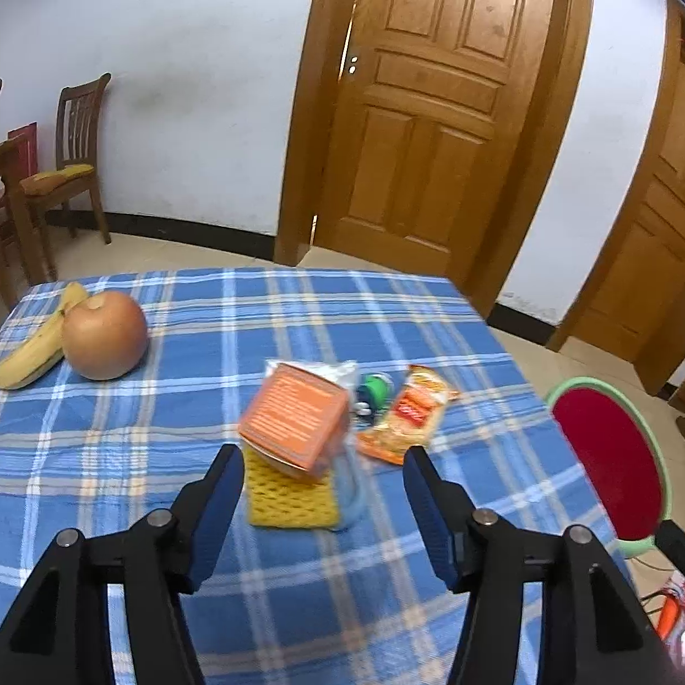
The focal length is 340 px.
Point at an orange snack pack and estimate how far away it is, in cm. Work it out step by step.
Location: (415, 413)
Opposite edges: (390, 406), (431, 436)
Size in the image = sqrt((431 - 390)^2 + (436 - 406)^2) = 51 px
Real size ≈ 3.7 cm
Distance from the camera = focal length * real size / size in the image = 340 * 3.7 / 51 = 24.7 cm
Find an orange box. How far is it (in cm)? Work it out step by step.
Location: (296, 421)
Opposite edges: (272, 463), (324, 379)
Size in the image = sqrt((324 - 272)^2 + (463 - 379)^2) = 99 px
Real size ≈ 5.1 cm
Distance from the camera = focal length * real size / size in the image = 340 * 5.1 / 99 = 17.5 cm
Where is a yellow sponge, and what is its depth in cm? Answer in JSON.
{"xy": [281, 500], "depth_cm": 18.2}
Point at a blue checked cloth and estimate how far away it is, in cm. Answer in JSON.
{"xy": [302, 622], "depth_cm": 14.5}
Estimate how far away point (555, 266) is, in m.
1.13
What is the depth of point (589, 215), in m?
0.93
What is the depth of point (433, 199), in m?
1.31
